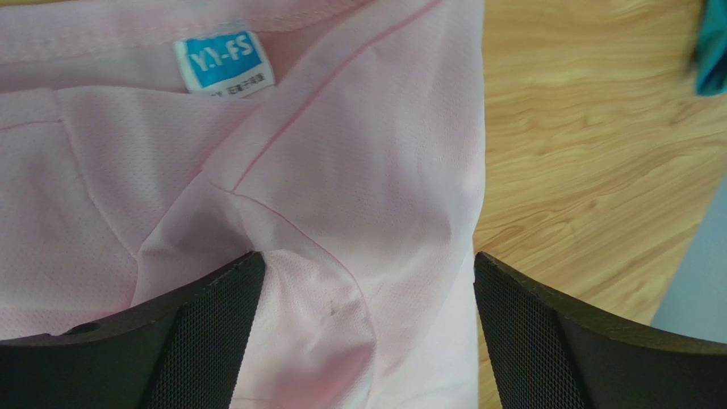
Q: distance from fingertips to the blue neck label @ (x=226, y=63)?
A: approx. 8.5 cm
